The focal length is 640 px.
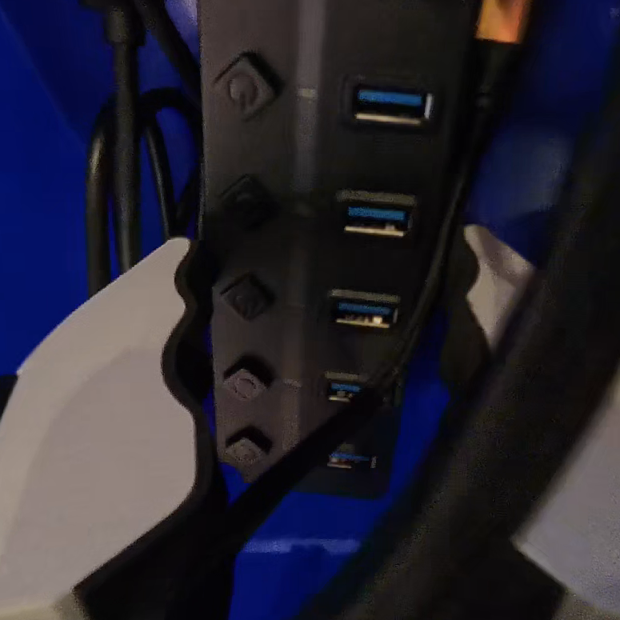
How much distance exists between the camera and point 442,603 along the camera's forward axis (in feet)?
0.163

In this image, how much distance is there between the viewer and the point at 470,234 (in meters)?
0.119

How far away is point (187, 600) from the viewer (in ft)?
0.237

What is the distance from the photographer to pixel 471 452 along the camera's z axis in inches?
1.90

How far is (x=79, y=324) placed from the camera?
10.0 cm

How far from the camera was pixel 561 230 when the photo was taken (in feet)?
0.154

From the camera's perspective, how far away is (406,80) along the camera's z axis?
0.106 metres
